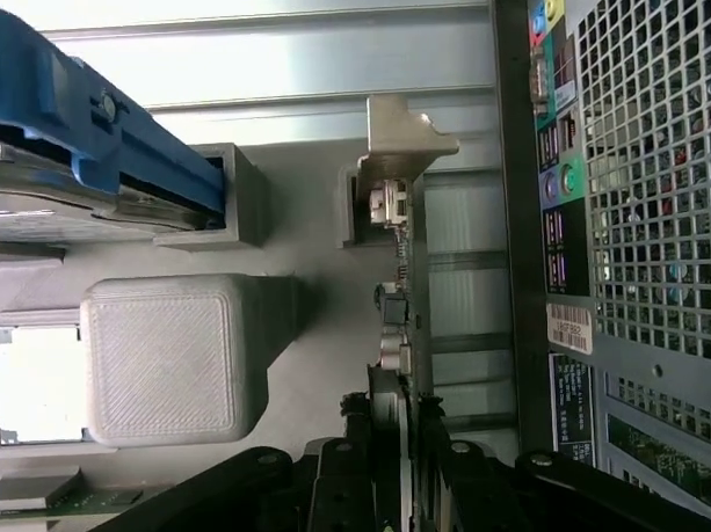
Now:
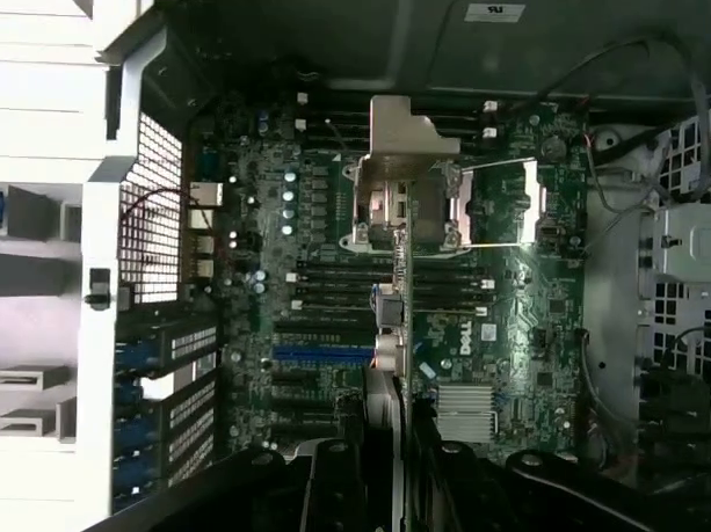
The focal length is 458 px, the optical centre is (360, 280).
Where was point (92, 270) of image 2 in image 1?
out of view
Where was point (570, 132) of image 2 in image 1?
out of view
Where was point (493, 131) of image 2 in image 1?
out of view
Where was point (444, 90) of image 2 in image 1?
out of view
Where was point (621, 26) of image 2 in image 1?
out of view
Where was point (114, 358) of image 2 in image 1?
out of view
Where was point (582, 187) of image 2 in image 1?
out of view
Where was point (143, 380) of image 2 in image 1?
out of view
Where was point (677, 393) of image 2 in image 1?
out of view
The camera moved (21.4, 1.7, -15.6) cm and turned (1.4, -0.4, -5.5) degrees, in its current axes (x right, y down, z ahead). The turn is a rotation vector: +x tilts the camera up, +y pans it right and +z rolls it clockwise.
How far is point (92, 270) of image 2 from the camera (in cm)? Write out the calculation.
In image 1: out of view, so can't triangulate
Depth ≈ 20.8 cm
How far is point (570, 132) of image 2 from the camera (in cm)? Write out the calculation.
In image 1: out of view, so can't triangulate
Depth ≈ 35.8 cm
